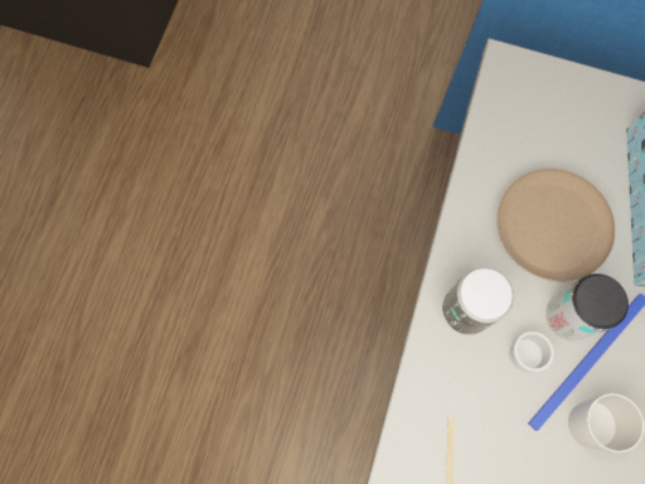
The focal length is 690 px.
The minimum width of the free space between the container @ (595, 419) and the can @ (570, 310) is 8.0 centimeters.
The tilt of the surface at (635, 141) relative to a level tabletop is 90°.
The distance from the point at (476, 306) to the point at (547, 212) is 24.3 centimeters.
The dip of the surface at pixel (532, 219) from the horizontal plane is 0°.
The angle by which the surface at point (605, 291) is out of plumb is 90°.
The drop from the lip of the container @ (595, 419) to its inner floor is 7.2 centimeters.
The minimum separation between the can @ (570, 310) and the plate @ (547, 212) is 1.0 centimeters.
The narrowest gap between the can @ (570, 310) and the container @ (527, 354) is 2.5 centimeters.
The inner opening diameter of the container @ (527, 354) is 4.7 centimeters.
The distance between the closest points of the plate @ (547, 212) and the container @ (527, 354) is 8.3 centimeters.
